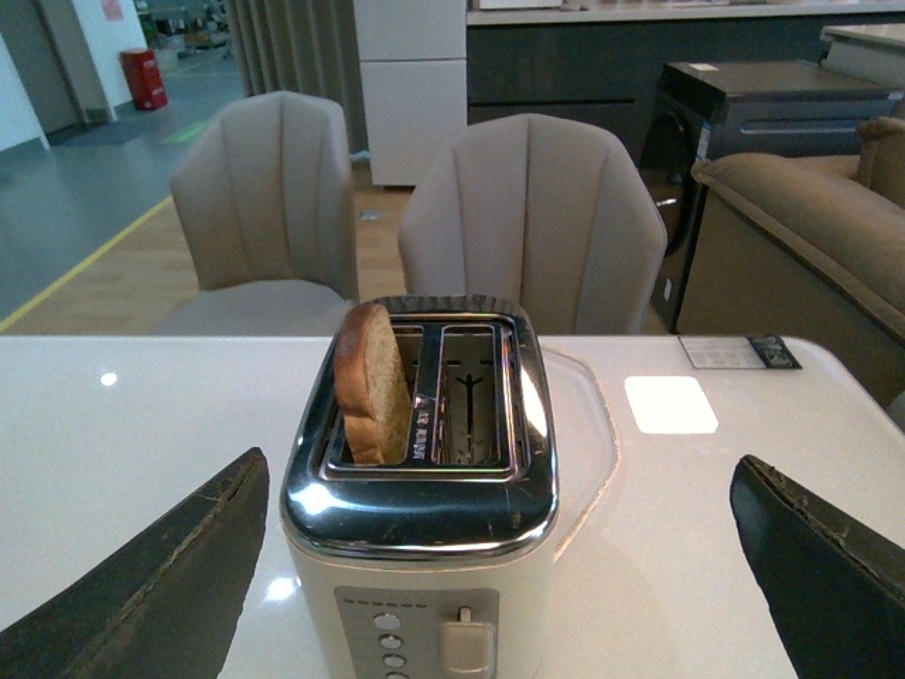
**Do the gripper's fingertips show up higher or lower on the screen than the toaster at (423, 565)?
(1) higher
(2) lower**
1

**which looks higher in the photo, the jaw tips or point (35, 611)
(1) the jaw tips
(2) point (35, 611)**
1

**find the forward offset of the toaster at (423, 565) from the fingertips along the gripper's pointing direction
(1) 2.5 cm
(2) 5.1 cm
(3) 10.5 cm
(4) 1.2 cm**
3

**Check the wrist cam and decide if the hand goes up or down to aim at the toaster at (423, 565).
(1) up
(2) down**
2

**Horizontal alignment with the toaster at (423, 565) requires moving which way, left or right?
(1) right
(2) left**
2

